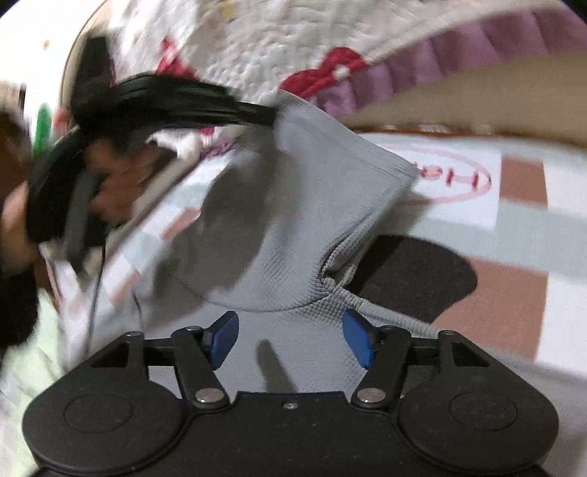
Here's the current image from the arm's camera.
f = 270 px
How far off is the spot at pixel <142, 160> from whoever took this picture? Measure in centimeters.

18.0 centimeters

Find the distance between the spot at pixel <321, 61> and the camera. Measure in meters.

0.280 meters

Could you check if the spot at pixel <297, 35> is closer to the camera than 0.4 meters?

Yes

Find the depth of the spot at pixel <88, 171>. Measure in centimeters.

14.4 centimeters

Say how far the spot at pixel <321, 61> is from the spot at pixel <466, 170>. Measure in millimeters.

220 millimeters

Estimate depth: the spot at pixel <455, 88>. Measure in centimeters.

20.6 centimeters

